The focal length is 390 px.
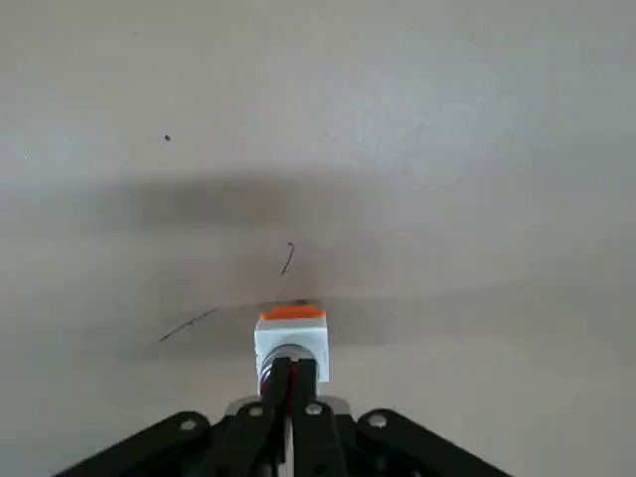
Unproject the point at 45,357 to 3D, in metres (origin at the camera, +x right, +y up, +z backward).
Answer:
(-0.174, -0.074, -0.242)

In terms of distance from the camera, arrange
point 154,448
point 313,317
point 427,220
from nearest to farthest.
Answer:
point 154,448
point 313,317
point 427,220

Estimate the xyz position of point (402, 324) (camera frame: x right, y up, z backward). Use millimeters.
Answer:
(52, -53, -240)

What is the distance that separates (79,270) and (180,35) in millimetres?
149

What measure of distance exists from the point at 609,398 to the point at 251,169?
0.273 meters

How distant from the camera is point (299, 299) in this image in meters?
0.236

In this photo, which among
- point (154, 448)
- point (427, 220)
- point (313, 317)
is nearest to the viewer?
point (154, 448)

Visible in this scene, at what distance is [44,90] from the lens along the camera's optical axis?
21.2 cm

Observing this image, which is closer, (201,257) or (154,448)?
(154,448)

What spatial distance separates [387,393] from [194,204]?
0.169 metres

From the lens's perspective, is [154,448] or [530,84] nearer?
[154,448]

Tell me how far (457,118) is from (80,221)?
8.93 inches

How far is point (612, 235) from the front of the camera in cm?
23.0

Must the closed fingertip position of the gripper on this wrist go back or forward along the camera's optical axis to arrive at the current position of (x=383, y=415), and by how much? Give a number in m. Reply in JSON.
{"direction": "back", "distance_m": 0.052}

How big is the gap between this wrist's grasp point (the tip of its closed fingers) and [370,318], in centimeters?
9.3

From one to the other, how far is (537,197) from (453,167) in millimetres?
54

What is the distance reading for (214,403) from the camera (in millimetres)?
249

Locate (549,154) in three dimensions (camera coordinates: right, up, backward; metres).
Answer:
(0.133, 0.050, -0.221)

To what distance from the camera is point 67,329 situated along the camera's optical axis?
239 mm

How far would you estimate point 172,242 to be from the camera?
22.9cm

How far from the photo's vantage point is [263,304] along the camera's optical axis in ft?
0.776

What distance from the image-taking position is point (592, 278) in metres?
0.235

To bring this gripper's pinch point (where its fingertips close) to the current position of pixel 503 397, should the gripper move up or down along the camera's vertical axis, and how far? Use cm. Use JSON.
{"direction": "down", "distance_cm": 4.9}

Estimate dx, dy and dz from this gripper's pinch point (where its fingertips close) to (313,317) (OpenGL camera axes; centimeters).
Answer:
(0.5, 1.3, -5.0)

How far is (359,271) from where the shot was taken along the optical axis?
233 mm

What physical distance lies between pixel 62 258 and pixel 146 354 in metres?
0.077

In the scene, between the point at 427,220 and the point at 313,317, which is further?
the point at 427,220
